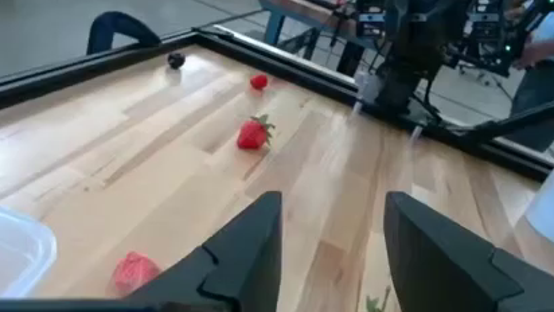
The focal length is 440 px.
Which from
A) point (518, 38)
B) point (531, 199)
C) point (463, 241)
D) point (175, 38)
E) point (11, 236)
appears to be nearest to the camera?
point (463, 241)

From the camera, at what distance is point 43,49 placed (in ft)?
8.632

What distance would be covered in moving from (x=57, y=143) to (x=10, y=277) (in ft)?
0.473

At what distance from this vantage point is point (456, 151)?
2.262 ft

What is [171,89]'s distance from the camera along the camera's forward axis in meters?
0.556

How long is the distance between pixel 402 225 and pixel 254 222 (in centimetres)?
3.1

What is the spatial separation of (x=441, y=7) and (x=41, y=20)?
10.155 ft

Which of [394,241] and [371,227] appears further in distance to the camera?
[371,227]

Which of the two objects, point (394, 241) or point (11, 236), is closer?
point (394, 241)

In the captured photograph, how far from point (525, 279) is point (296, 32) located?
2074mm

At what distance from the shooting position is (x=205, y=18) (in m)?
3.992

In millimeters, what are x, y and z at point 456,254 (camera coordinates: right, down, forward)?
(30, 16, 71)

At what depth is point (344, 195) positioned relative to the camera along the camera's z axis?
17.92 inches

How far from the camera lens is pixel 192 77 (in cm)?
61.7

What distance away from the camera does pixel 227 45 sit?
764 mm

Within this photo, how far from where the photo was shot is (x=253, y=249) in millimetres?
74

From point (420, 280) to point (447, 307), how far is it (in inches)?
0.45

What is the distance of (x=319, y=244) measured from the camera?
374mm

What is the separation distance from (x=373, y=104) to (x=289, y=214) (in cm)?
37.2

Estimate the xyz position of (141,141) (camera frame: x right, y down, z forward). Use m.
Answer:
(-0.127, -0.014, 0.419)

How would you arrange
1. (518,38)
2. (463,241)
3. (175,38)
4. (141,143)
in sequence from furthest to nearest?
(175,38), (518,38), (141,143), (463,241)

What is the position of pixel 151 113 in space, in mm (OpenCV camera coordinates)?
(-135, -46, 477)

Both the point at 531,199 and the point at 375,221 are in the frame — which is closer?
the point at 375,221
